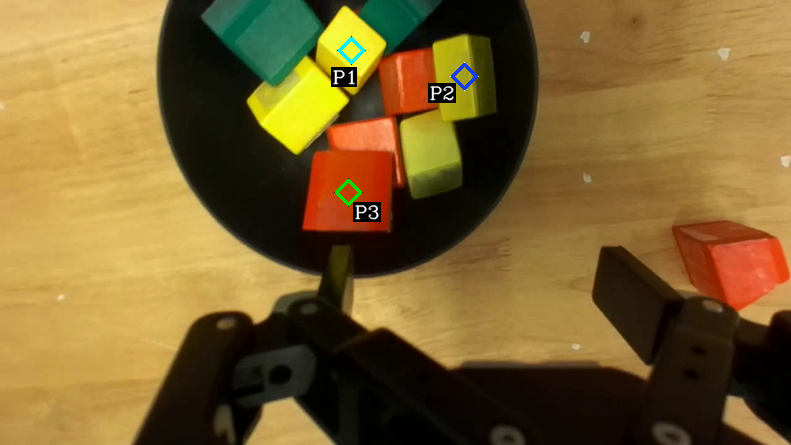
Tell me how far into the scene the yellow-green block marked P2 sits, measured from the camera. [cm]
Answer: ~21.0 cm
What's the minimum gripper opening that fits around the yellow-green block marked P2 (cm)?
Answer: ~2.9 cm
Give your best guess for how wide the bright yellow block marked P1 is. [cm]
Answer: ~3.0 cm
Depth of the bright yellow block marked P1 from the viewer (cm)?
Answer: ~22.2 cm
